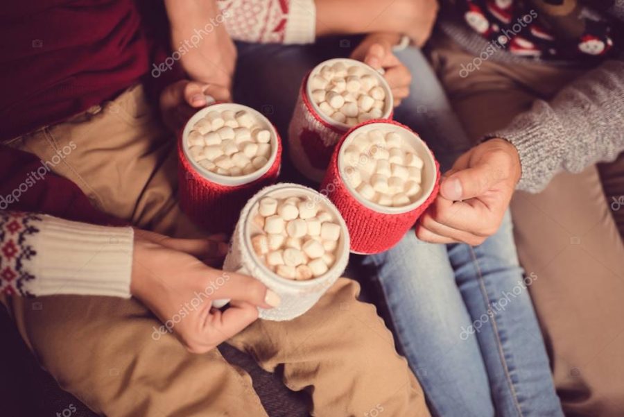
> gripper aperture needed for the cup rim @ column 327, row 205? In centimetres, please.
Probably around 8.4cm.
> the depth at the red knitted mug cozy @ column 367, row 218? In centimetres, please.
I'd estimate 57.4cm.
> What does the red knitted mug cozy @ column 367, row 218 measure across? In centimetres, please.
roughly 9.0cm
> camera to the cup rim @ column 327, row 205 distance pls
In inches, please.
The camera is 22.2in from the cup rim @ column 327, row 205.
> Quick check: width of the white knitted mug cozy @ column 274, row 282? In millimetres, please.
About 95mm, judging by the image.
